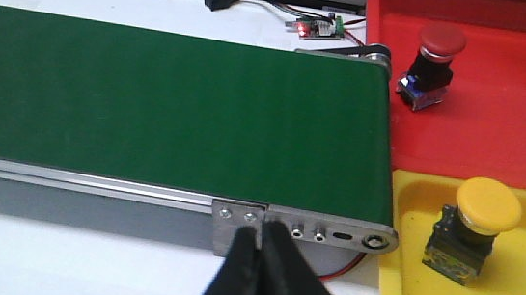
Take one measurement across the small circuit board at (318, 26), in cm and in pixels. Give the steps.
Real size ≈ 6.0 cm
Endpoints: (287, 26), (343, 26)
Size in pixels = 343 - 287 = 56 px
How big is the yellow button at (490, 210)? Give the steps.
Real size ≈ 3.6 cm
Endpoints: (480, 177), (498, 232)
Size in pixels = √((498 - 480)² + (232 - 177)²) = 58 px
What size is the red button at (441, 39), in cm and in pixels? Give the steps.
Real size ≈ 3.6 cm
Endpoints: (420, 39), (465, 39)
Size in pixels = 465 - 420 = 45 px
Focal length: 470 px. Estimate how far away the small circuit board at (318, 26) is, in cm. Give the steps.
Distance = focal length × real size / size in pixels = 470 × 6.0 / 56 = 50.4 cm
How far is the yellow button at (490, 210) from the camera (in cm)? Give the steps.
Distance = focal length × real size / size in pixels = 470 × 3.6 / 58 = 29.2 cm
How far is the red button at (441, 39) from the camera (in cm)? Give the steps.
Distance = focal length × real size / size in pixels = 470 × 3.6 / 45 = 37.6 cm
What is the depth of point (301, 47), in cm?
50.3
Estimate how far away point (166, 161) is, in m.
0.30
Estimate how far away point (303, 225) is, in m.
0.29
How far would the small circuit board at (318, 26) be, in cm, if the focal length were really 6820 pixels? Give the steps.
Distance = focal length × real size / size in pixels = 6820 × 6.0 / 56 = 730.7 cm
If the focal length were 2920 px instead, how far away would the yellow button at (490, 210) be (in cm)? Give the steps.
Distance = focal length × real size / size in pixels = 2920 × 3.6 / 58 = 181.2 cm
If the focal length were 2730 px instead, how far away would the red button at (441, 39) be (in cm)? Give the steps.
Distance = focal length × real size / size in pixels = 2730 × 3.6 / 45 = 218.4 cm
